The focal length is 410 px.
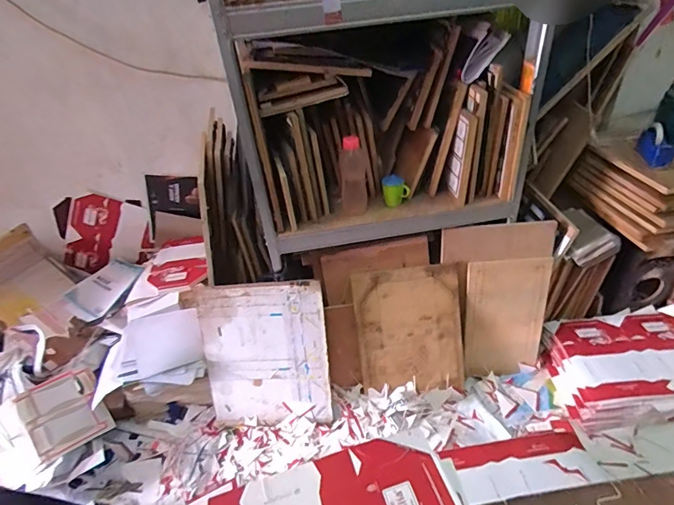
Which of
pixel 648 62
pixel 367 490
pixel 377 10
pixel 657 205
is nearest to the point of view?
pixel 367 490

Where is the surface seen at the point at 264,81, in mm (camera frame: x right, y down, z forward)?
(-212, -497, 1189)

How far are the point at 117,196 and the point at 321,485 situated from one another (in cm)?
174.9

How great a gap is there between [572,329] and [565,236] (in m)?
0.454

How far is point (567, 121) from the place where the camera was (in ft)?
5.214

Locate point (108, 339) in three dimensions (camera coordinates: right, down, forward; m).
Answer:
(-1.003, 0.384, 1.796)

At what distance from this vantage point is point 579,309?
174.8 cm

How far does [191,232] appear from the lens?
1.996 m

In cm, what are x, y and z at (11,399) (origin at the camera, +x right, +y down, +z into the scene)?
(-127.8, 57.8, 160.6)

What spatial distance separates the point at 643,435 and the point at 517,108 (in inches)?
50.18

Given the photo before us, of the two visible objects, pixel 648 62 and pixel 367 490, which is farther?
pixel 648 62

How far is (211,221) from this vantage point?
157.9 cm

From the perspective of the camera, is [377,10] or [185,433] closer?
[377,10]

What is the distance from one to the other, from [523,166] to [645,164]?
434 millimetres

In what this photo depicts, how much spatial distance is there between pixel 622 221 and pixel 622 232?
0.138 feet

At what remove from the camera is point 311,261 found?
1.581m

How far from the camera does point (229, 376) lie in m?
1.608

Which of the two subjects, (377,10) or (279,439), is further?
(279,439)

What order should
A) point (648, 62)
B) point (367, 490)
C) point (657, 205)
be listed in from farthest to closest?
point (648, 62)
point (657, 205)
point (367, 490)

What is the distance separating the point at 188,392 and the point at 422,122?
140.7cm

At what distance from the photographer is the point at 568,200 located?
5.479ft

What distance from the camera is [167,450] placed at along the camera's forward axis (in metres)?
1.608

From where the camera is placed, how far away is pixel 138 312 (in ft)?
5.735
